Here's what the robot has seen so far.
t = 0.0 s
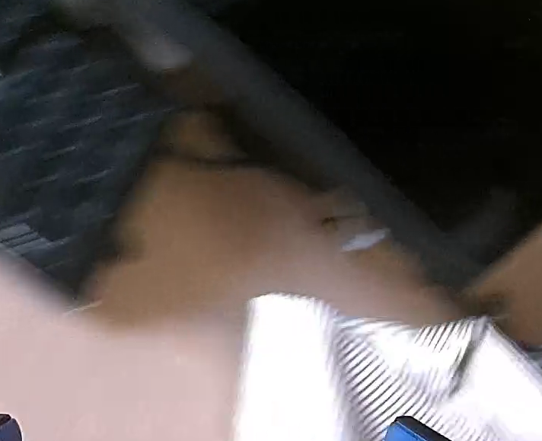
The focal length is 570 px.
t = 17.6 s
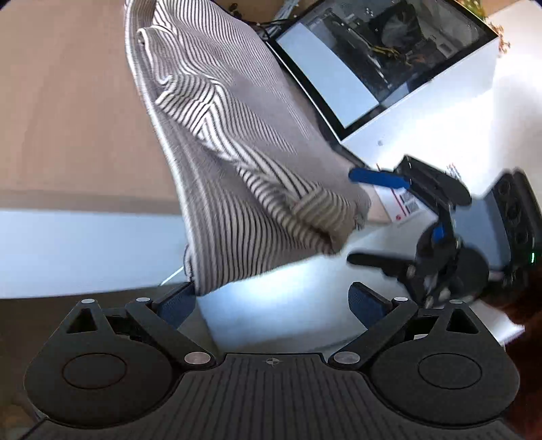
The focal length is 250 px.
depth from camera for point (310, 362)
5.7cm
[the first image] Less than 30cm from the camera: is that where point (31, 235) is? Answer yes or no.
yes
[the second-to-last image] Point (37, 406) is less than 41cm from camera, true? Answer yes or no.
yes
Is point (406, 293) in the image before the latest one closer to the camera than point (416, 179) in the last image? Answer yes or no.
no
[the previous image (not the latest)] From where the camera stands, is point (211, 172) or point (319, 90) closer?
point (319, 90)
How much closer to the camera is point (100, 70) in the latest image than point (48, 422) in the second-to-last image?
6.9cm
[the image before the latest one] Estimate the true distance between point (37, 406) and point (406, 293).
38.6cm
